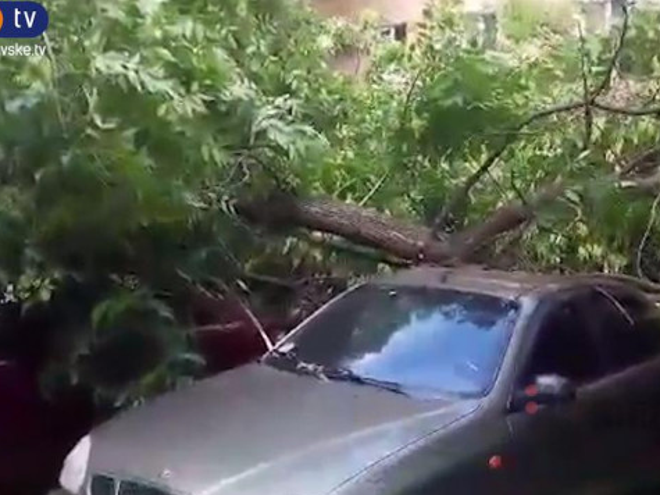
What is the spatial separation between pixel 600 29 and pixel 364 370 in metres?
2.91

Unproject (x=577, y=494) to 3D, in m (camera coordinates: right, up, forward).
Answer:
(1.20, -1.19, 5.77)

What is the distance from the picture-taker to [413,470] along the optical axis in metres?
4.79

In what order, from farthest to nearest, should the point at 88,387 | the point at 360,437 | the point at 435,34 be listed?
the point at 435,34 → the point at 88,387 → the point at 360,437

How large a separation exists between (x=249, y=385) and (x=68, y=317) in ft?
5.80

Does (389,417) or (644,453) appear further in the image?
(644,453)

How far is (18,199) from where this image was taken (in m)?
6.24

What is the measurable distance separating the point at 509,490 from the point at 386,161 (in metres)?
3.10

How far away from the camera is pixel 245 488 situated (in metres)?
4.59

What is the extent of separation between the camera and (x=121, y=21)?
5.83 metres

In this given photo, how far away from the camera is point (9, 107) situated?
19.0ft

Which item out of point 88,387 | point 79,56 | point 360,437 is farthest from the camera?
point 88,387

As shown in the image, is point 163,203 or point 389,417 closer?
point 389,417

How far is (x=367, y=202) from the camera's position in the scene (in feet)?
25.9

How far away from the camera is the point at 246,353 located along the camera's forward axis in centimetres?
763

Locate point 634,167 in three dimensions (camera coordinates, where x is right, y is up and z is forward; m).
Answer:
(1.73, 0.46, 6.80)

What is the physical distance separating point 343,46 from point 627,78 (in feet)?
10.2

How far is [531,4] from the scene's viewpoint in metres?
8.69

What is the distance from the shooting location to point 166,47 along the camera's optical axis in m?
6.07

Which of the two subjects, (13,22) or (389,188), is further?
(389,188)

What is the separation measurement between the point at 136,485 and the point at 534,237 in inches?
133

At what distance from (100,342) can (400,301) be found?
1.90 meters

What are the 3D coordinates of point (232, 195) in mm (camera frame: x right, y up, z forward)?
(-569, 306, 7132)
